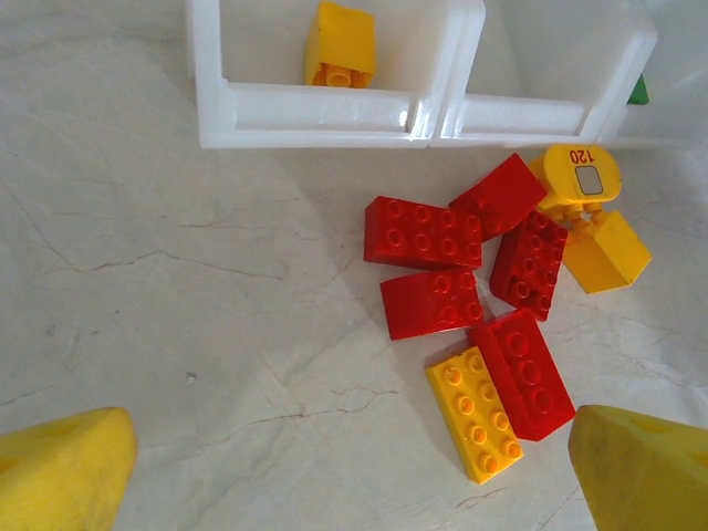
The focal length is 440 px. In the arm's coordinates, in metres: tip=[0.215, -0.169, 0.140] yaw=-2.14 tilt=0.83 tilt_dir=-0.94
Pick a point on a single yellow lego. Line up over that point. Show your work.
Single yellow lego: at (341, 45)
Going straight down, the gripper lands at: (255, 418)
Gap right in the picture ≈ 0.028 m
Gap up in the picture ≈ 0.185 m
Picture right, in the arm's axes = (cos(yaw), sin(yaw)) = (cos(-2.14), sin(-2.14)) = (-0.539, -0.842)
Picture up, in the arm's axes = (-sin(yaw), cos(yaw)) = (0.842, -0.539)
Move = gap right × picture right + gap up × picture up = 0.028 × (-0.539, -0.842) + 0.185 × (0.842, -0.539) = (0.141, -0.123) m
Goal = tip + move = (0.215, -0.169) + (0.141, -0.123) = (0.356, -0.292) m
Length of the move = √(0.141² + (-0.123)²) = 0.187 m
Lined up before moving (within 0.02 m)? 0.187 ≥ 0.02, so no
